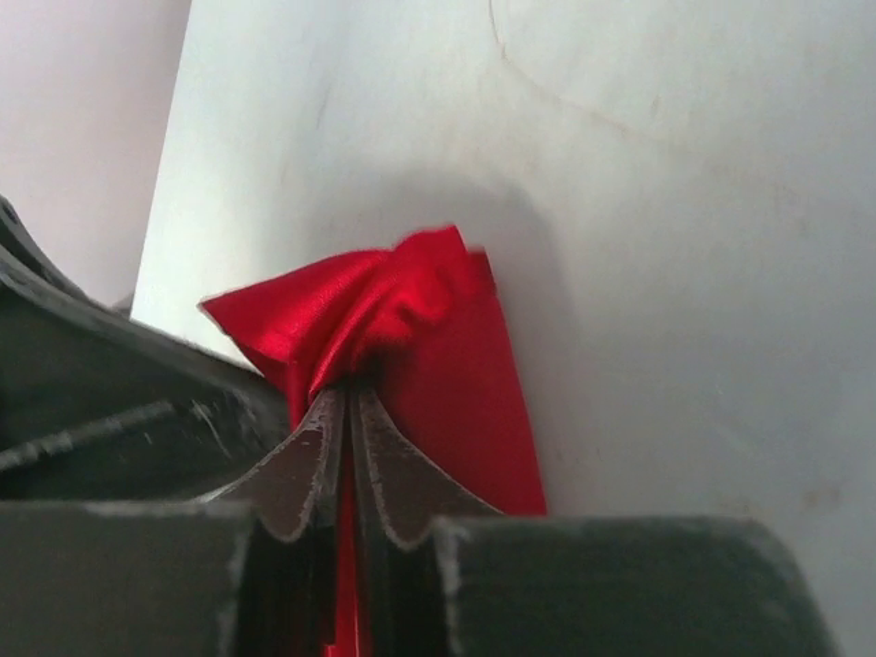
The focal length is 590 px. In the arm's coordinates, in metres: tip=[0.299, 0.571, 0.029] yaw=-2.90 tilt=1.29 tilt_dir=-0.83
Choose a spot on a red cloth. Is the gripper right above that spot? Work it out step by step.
Red cloth: at (385, 314)
Going straight down, the gripper lands at: (384, 395)
Gap right in the picture ≈ 0.024 m
Gap up in the picture ≈ 0.018 m
Picture right, in the arm's axes = (cos(yaw), sin(yaw)) = (cos(-2.90), sin(-2.90)) = (-0.971, -0.239)
Picture up, in the arm's axes = (-sin(yaw), cos(yaw)) = (0.239, -0.971)
Move = gap right × picture right + gap up × picture up = 0.024 × (-0.971, -0.239) + 0.018 × (0.239, -0.971) = (-0.019, -0.023) m
New position = tip + move = (0.299, 0.571) + (-0.019, -0.023) = (0.280, 0.548) m
Length of the move = √((-0.019)² + (-0.023)²) = 0.030 m
Lined up (within 0.02 m)? 0.030 ≥ 0.02, so no
